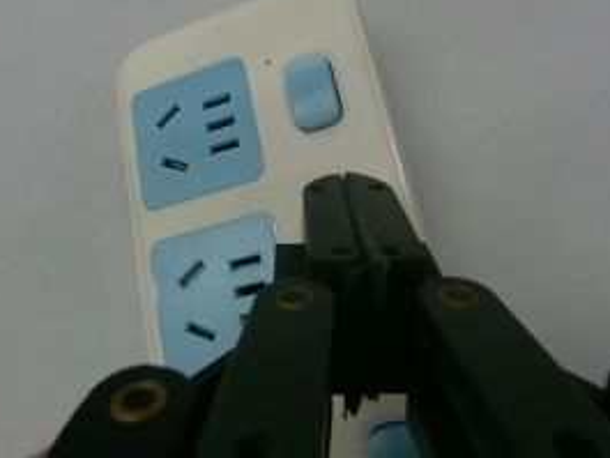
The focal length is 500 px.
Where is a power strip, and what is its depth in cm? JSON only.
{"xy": [252, 97], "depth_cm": 12.4}
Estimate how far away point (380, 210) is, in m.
0.085
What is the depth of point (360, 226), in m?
0.083
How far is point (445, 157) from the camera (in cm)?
13.6
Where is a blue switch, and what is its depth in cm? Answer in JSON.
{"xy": [311, 86], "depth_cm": 11.9}
